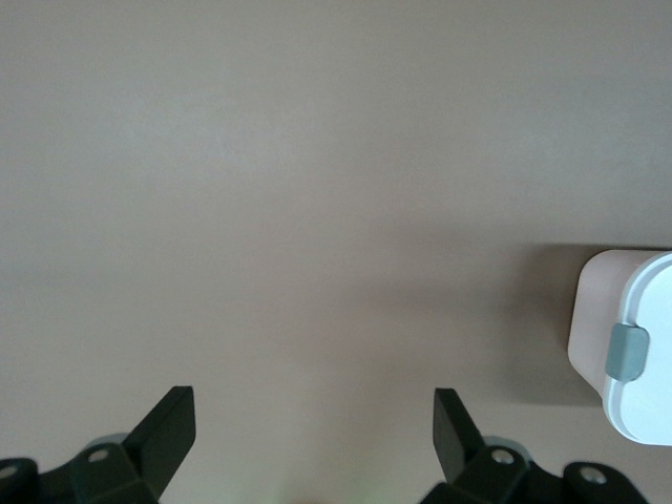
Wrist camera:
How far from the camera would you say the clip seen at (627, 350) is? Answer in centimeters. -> The clip seen at (627, 350) is at a depth of 45.3 cm.
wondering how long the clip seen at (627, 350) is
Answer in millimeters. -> The length of the clip seen at (627, 350) is about 66 mm.
